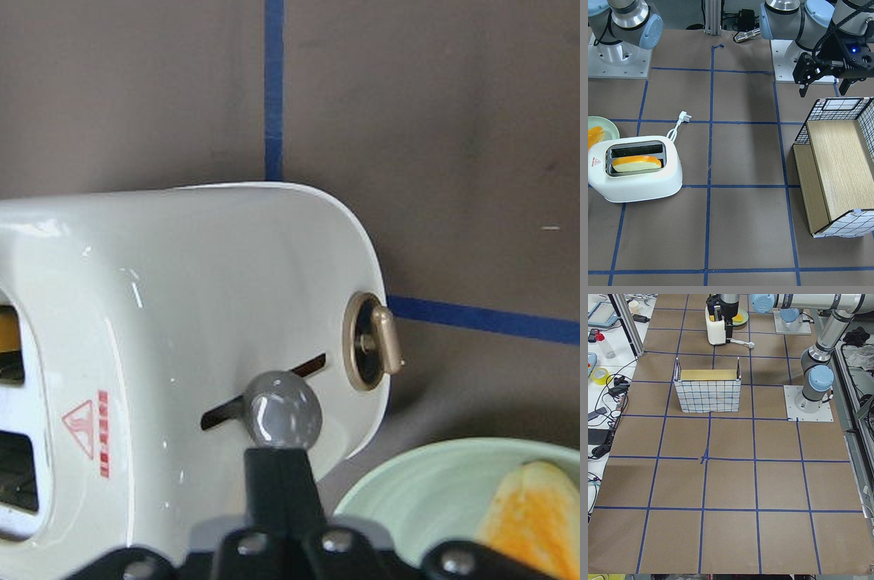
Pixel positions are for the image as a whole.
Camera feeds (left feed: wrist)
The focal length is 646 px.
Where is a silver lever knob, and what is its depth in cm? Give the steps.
Location: (279, 410)
Endpoints: (242, 410), (320, 410)
Apparent size = 320 - 242 = 78 px
Actual size ≈ 2.2 cm
Distance from the camera = focal length * actual size / apparent size = 646 * 2.2 / 78 = 18.2 cm
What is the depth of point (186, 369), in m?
0.17
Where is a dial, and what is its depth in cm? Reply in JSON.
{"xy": [373, 345], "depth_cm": 25.3}
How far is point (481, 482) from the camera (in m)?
0.28
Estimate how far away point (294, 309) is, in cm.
21.5
